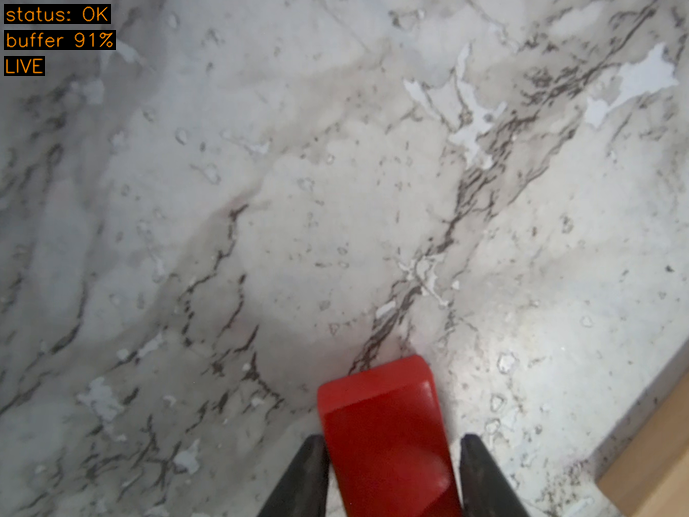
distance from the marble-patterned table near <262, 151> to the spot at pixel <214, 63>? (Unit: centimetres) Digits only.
2.2
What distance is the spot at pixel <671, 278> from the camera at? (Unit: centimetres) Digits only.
10.1
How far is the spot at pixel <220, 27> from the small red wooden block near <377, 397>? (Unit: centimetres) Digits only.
9.3
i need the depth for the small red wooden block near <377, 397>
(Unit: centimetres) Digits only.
8.4
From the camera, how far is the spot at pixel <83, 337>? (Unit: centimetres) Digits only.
9.6
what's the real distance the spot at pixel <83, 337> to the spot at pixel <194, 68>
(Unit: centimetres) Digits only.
6.8
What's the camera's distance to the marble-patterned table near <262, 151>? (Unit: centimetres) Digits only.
9.2
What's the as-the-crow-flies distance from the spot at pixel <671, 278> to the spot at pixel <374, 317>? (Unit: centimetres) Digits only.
9.9
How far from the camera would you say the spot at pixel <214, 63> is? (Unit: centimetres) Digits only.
8.9
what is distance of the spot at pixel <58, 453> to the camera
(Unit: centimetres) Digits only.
9.9
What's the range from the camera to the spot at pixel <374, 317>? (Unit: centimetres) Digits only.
9.8
